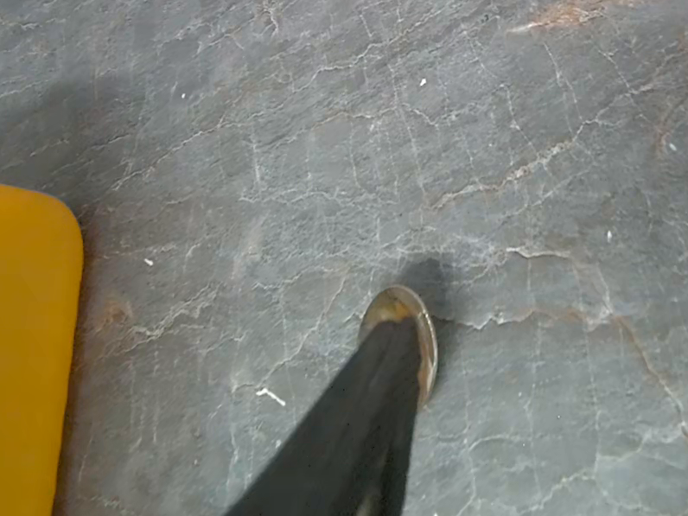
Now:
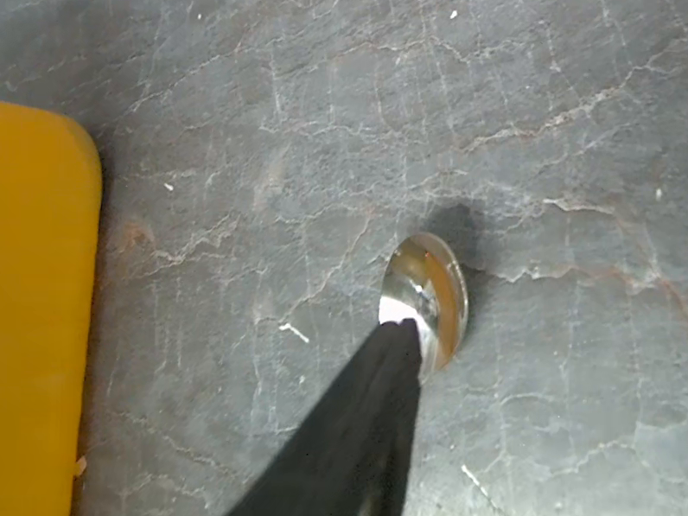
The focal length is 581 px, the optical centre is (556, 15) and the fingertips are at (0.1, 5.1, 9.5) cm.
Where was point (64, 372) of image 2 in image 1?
[40, 452]
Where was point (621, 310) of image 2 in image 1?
[579, 347]
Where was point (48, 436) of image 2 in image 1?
out of view
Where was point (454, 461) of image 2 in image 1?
[426, 511]
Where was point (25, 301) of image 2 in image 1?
[3, 380]
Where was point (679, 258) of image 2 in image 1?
[629, 294]
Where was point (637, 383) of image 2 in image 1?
[595, 415]
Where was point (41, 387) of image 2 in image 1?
[18, 466]
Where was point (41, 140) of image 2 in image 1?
[29, 217]
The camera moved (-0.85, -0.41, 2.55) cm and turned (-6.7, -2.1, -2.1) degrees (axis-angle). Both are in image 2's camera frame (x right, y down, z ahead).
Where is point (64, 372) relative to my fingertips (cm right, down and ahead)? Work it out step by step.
Same point in image 1: (40, 452)
Lens distortion: small
Corrected for the turn = (40, 452) rotated by (6.7, 2.1, 2.1) degrees = (99, 327)
Disparity in y = 327 − 372 = -45 px
Pixels from centre = 327 − 15 = 312 px
Depth = (focal length × move down − pixels from centre × move ahead) ÷ disparity = (581 × (-0.41) − 312 × 2.55) ÷ (-45) = (-238.21 − 795.6) ÷ (-45) = -1033.81 ÷ (-45) = 23.0 cm
Right of the camera ≈ -19.6 cm
Down from the camera ≈ 13.3 cm
From the fingertips = (right, down, depth) − fingertips = (-19.6, 13.3, 23.0) − (0.1, 5.1, 9.5) = (-19.7, 8.2, 13.5) cm
Between the fingers? no
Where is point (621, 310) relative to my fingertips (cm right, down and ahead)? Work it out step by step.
Same point in image 1: (579, 347)
Lens distortion: small, but non-square pixels can throw off triangulation
Depth by eye ≈ 17.5 cm
Right of the camera ≈ 2.0 cm
Down from the camera ≈ 8.3 cm
From the fingertips = (right, down, depth) − fingertips = (2.0, 8.3, 17.5) − (0.1, 5.1, 9.5) = (1.9, 3.2, 8.0) cm
Between the fingers? no
